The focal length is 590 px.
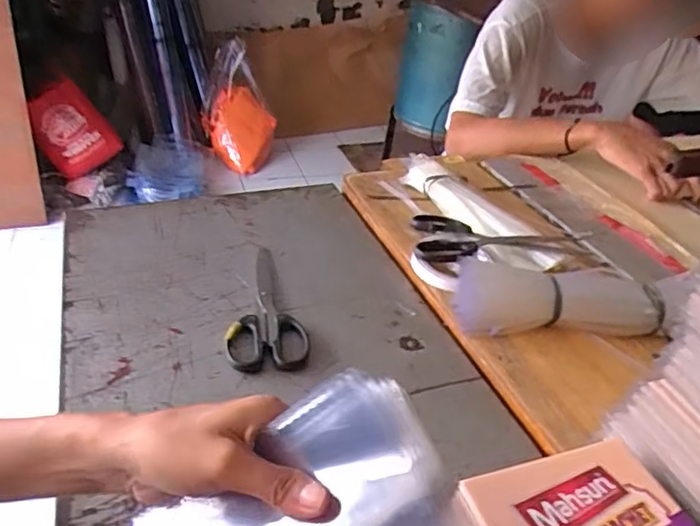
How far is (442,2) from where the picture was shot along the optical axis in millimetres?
2116

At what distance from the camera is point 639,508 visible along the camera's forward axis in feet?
1.233

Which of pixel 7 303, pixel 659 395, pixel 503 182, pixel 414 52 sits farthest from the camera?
pixel 414 52

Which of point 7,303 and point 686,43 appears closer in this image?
point 686,43

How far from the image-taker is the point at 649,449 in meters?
0.411

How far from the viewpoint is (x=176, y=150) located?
2.677 m

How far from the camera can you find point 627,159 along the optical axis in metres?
0.806

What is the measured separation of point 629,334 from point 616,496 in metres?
0.223

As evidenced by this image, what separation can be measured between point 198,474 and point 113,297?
35.1cm

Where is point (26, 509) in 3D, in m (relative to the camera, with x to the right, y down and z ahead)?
(-0.647, 0.492, 1.168)

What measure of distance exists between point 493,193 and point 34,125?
1.985m

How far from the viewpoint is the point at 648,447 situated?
1.351 feet

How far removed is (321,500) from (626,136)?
70.9cm

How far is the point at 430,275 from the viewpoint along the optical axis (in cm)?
62.9

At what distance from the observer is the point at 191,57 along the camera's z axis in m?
2.706

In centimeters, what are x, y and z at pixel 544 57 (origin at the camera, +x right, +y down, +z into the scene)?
(36.3, -38.4, 109.9)

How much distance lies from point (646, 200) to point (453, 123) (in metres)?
0.331

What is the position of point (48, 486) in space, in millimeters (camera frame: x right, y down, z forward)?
(-164, 121, 316)

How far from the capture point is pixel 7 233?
2.122 m

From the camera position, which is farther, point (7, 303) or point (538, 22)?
point (7, 303)

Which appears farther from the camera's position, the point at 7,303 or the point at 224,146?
the point at 224,146

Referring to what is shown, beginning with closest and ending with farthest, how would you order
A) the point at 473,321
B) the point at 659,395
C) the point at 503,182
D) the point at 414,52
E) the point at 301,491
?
the point at 301,491 → the point at 659,395 → the point at 473,321 → the point at 503,182 → the point at 414,52

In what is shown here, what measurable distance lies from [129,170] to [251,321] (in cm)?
217.3
